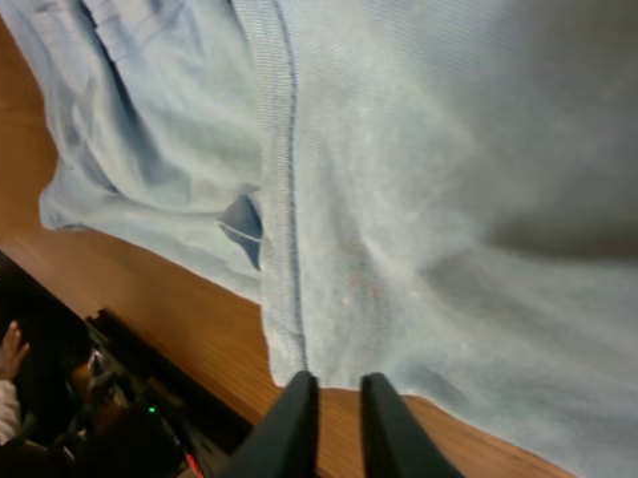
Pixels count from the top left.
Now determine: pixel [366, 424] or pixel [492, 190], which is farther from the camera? pixel [492, 190]
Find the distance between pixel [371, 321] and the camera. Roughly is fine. approx. 154 mm
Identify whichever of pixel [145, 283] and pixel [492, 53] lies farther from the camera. pixel [145, 283]
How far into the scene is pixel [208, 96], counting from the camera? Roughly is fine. approx. 180 mm
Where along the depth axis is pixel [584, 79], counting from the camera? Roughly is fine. approx. 91 mm
